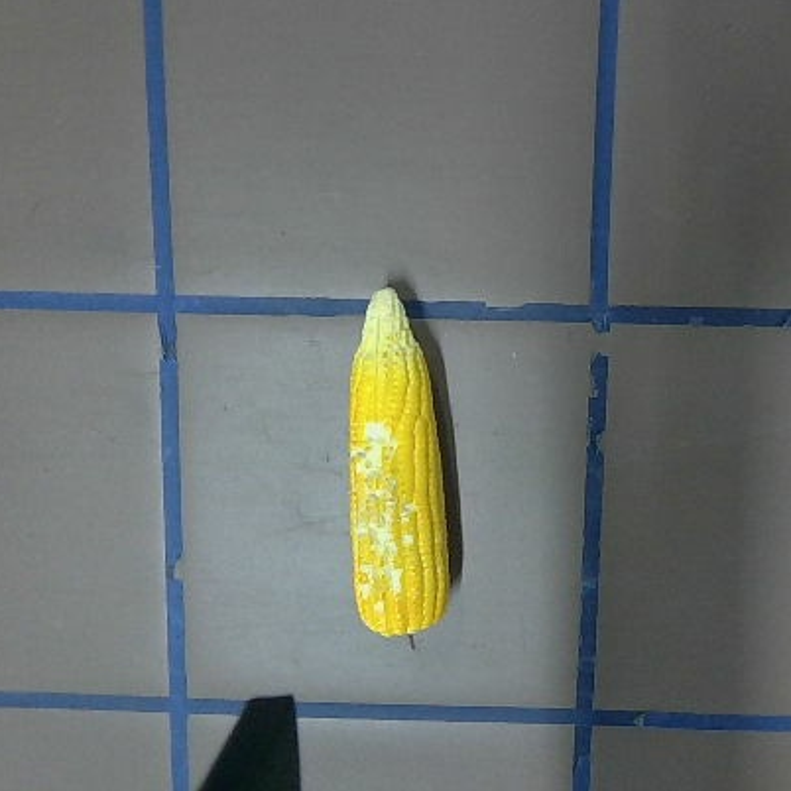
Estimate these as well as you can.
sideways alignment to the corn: left by 2.7 inches
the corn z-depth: 18.5 inches
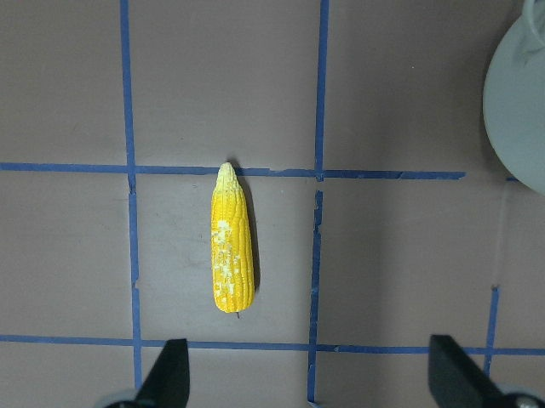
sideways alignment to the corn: left by 2.7 inches
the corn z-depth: 18.6 inches
